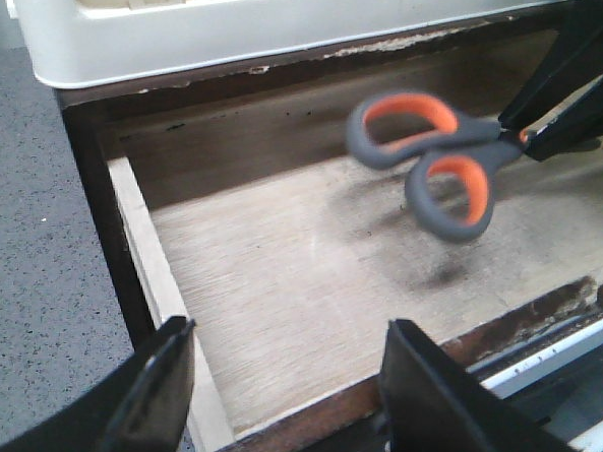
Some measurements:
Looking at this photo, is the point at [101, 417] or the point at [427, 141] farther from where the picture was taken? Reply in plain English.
It's the point at [427, 141].
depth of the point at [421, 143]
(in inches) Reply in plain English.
The depth is 9.7 inches.
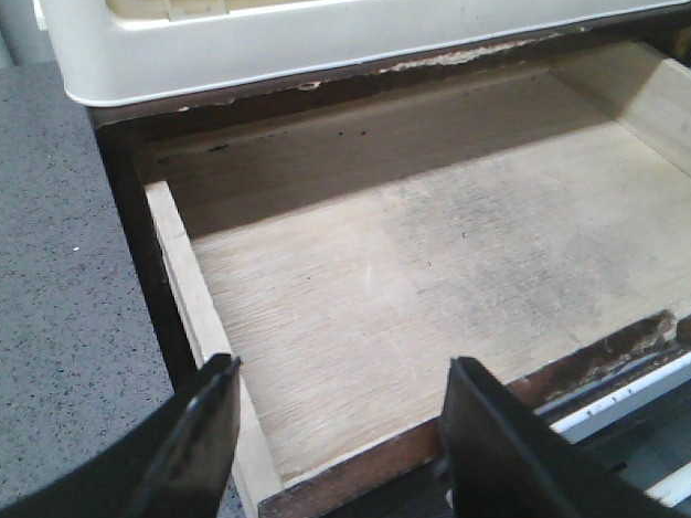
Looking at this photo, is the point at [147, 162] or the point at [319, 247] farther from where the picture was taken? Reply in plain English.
It's the point at [319, 247].
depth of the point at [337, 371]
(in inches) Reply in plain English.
The depth is 9.1 inches.
